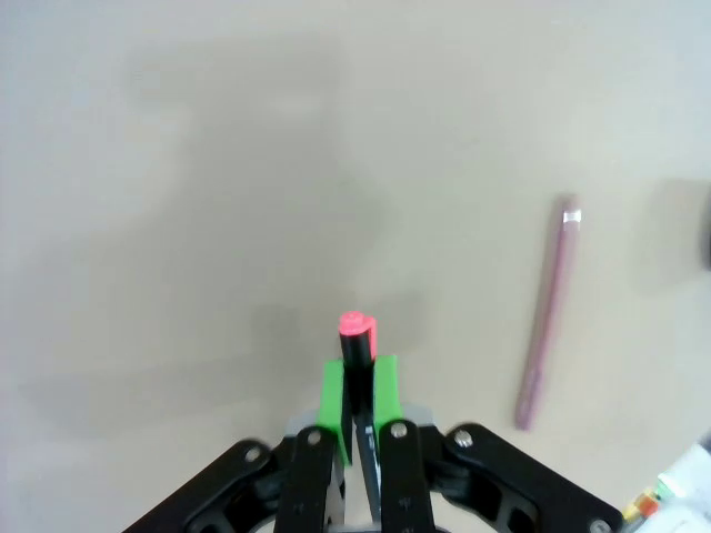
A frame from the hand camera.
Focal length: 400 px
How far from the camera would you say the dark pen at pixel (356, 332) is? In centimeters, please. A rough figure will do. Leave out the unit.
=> 14
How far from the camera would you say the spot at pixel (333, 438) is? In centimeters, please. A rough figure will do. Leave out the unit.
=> 10
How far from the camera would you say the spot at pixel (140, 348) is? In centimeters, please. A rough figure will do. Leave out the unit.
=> 15
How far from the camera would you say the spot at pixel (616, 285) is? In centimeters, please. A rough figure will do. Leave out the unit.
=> 22
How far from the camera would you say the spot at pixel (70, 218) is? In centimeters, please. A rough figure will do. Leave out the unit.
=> 13
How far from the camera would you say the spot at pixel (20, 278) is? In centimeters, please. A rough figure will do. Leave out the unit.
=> 13
